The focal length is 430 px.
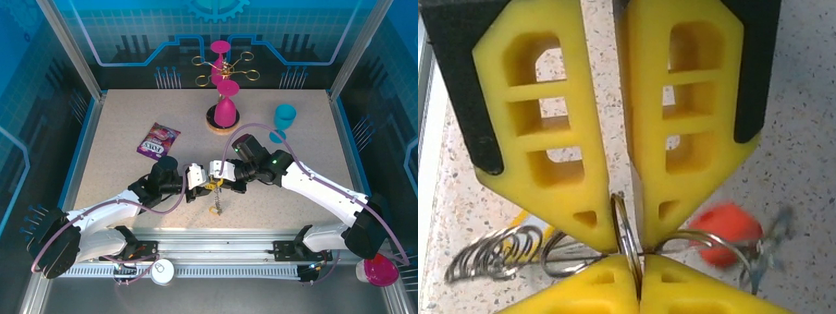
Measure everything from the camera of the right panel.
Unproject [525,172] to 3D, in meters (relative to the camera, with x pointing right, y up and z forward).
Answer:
(-0.020, -0.003, 0.087)

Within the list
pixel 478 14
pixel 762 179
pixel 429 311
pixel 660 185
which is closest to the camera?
pixel 478 14

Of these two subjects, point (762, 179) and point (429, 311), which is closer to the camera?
point (429, 311)

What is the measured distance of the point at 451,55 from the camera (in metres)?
0.073

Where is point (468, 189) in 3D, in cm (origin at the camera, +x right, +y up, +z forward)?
(-9.6, -1.9, 26.1)

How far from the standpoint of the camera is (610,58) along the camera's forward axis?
0.285 metres

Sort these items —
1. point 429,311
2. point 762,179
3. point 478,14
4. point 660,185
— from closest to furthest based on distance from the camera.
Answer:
point 478,14 < point 660,185 < point 429,311 < point 762,179

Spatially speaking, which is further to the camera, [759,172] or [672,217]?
[759,172]

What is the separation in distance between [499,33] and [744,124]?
0.168 feet

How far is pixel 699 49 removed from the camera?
8.5 centimetres

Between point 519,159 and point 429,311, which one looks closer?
point 519,159

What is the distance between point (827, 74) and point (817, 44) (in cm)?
2.4

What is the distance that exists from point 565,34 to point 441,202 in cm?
21.6

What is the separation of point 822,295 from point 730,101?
236mm

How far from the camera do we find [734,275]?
0.270 metres

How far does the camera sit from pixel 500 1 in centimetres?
7.0

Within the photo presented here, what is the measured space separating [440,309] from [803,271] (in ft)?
0.720

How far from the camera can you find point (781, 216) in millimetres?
279

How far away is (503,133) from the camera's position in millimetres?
82

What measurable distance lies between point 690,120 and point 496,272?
0.205 metres

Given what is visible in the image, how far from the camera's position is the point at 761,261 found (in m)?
0.273

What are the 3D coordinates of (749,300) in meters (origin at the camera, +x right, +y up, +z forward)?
(0.020, -0.023, 0.072)

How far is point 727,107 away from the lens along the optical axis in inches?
3.35
